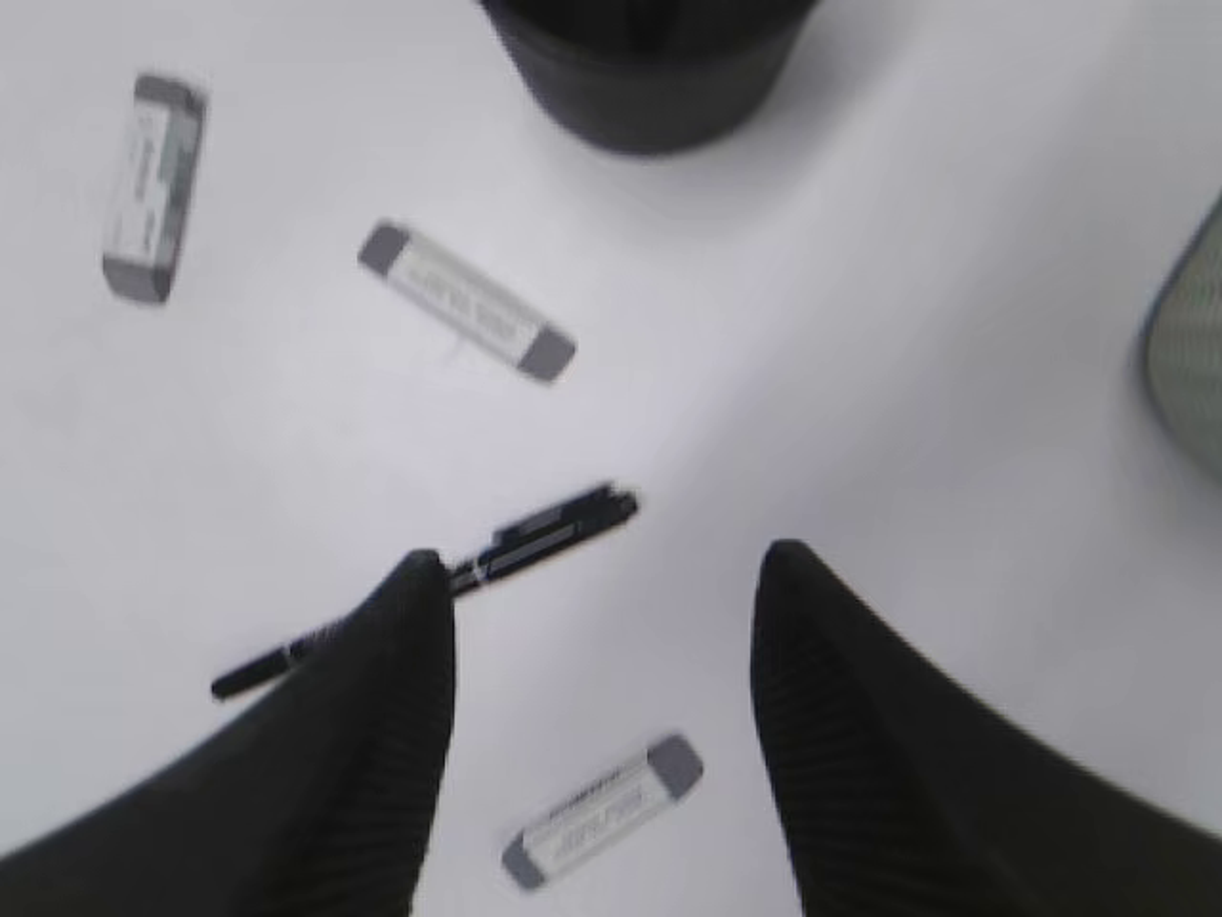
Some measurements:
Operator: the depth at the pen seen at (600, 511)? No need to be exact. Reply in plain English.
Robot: Roughly 10 inches.
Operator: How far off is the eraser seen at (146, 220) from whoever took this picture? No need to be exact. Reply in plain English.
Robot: Its depth is about 10 inches.
